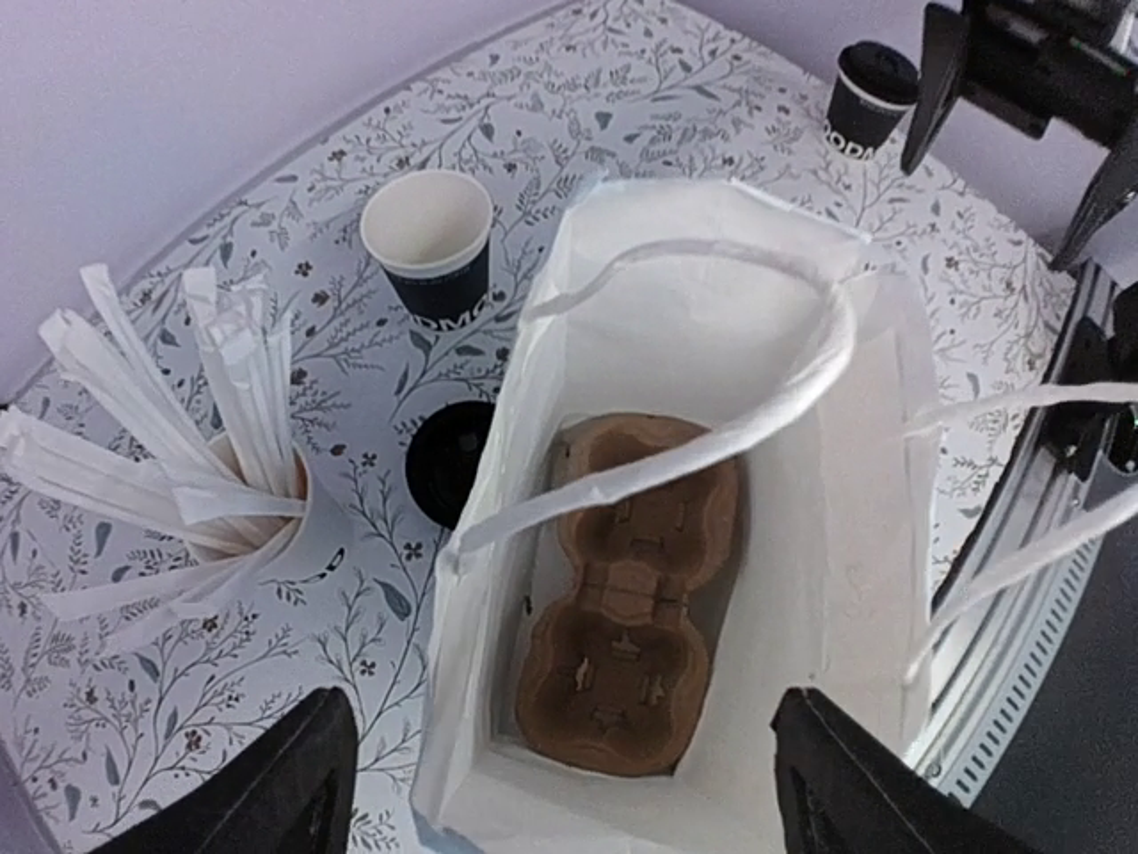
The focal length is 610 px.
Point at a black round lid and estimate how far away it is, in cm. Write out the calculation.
Position in the image: (445, 452)
Edge pixels: (426, 514), (459, 403)
Span in pixels = √((459 - 426)² + (514 - 403)²) = 116 px
Real span ≈ 8.0 cm
Depth = focal length × real span / span in pixels = 610 × 8.0 / 116 = 42.1 cm
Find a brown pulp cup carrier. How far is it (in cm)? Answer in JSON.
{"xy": [617, 666], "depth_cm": 36.1}
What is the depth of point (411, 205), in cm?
40.0
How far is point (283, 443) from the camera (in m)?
0.29
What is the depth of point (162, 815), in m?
0.05
